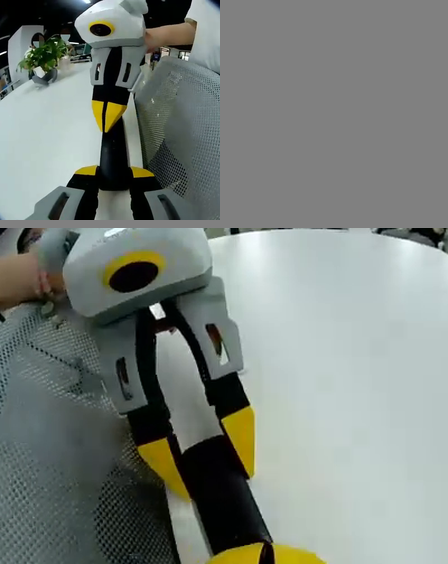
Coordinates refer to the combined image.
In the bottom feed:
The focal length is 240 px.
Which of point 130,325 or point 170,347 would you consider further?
point 170,347

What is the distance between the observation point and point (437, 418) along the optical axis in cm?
15.2

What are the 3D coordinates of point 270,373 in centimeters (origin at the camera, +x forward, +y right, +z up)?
(21.8, 4.3, 2.1)

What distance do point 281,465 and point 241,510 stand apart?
0.047 metres

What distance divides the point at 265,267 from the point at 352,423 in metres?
0.347

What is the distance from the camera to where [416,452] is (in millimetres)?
140

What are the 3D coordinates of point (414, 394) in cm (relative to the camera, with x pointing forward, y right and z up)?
(17.3, 18.1, 0.8)

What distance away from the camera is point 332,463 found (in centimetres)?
15.3

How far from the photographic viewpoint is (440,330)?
226mm

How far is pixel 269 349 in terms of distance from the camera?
0.787ft

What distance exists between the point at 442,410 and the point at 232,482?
211 millimetres

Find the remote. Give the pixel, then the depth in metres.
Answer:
(223,500), 0.141 metres

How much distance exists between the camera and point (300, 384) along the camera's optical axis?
0.669 feet

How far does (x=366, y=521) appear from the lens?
0.397 feet

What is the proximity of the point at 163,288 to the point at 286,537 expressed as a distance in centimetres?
16.5

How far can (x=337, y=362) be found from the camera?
0.697ft

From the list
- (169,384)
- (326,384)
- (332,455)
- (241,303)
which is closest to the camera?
(332,455)

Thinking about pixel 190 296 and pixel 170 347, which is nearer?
pixel 190 296
